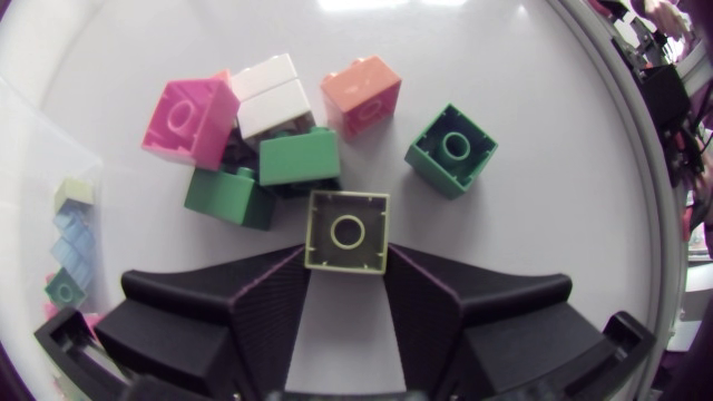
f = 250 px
The z-distance from the camera to the spot at (233, 222) is 9 cm.
Seen from the camera, of the spot at (481, 139) and the spot at (363, 56) the further one is the spot at (363, 56).
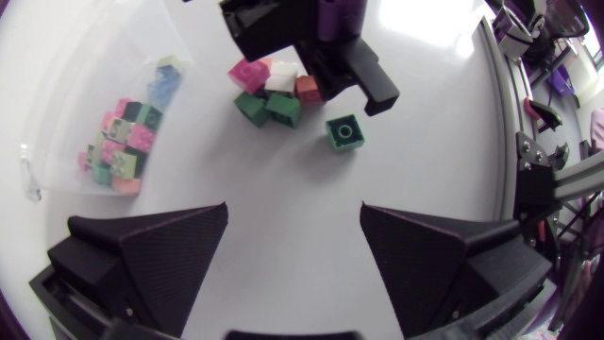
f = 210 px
The z-distance from the camera to the spot at (254, 184) is 23 cm.
Seen from the camera, of the spot at (209, 41) and the spot at (170, 42) the further one is the spot at (209, 41).
